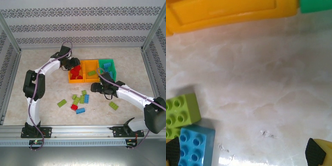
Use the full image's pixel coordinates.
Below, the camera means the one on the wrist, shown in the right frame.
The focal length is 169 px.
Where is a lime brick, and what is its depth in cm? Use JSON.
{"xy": [181, 114], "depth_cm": 17.2}
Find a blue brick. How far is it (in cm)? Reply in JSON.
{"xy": [194, 155], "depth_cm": 17.1}
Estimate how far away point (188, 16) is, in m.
0.152
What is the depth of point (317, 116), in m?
0.150
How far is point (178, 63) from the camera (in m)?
0.201
